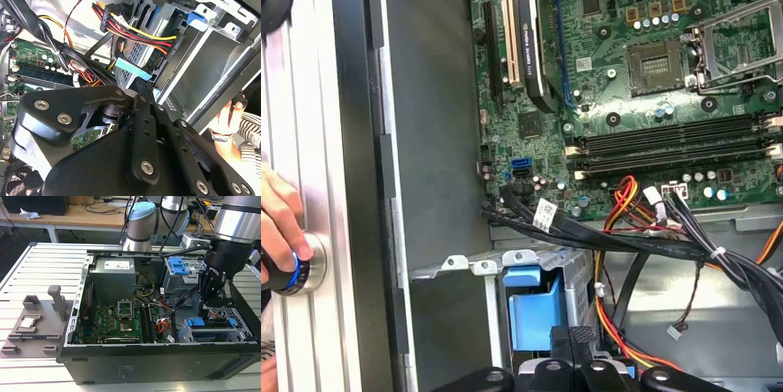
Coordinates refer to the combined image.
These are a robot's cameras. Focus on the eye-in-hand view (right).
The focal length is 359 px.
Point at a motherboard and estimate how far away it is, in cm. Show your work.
Position in the image: (657, 74)
Edges: (479, 105), (779, 89)
Span in the image = √((779 − 479)² + (105 − 89)²) = 300 px
True span ≈ 24.5 cm
Depth = focal length × true span / span in the image = 359 × 24.5 / 300 = 29.3 cm
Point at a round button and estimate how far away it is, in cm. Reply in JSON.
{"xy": [301, 268], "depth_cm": 37.2}
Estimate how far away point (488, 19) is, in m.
0.321
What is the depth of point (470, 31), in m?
0.329
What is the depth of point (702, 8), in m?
0.280
